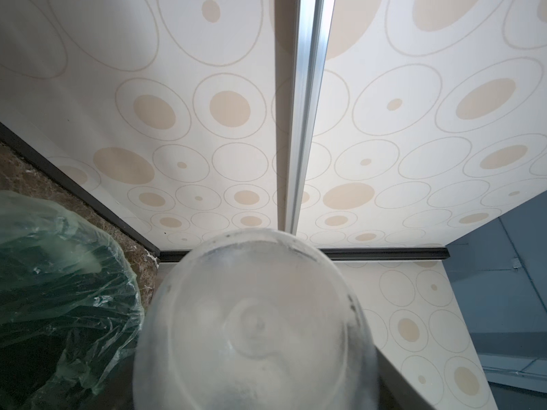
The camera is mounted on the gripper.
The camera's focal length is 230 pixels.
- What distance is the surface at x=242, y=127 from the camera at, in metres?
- Roughly 0.354 m
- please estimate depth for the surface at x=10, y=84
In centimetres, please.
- Roughly 26.7 cm
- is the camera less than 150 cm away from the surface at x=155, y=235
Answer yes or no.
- Yes
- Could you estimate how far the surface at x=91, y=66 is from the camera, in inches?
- Roughly 10.2 in
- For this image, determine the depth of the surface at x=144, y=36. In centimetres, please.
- Roughly 23.9 cm
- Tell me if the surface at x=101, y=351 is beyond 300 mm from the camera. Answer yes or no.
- No
